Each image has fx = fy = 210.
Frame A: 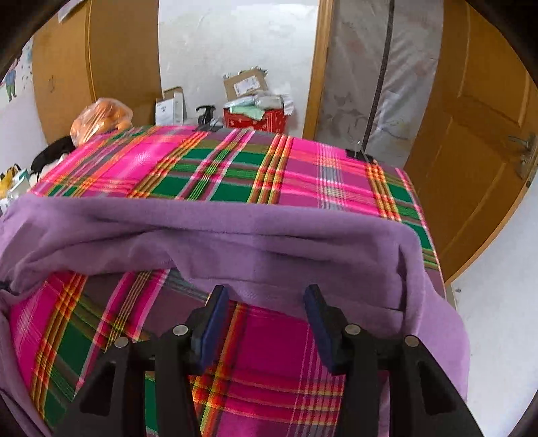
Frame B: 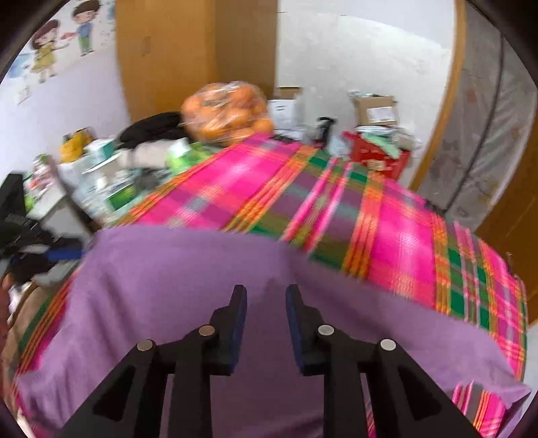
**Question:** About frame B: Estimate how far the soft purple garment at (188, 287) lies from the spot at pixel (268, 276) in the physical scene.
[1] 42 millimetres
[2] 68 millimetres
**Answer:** [2] 68 millimetres

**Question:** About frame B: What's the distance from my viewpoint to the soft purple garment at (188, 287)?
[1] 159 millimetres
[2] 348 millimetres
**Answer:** [1] 159 millimetres

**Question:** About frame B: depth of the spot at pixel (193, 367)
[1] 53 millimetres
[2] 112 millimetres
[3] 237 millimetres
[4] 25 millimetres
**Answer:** [1] 53 millimetres

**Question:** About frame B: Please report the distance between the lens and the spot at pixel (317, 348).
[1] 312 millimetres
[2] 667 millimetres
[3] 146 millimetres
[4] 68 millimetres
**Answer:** [4] 68 millimetres

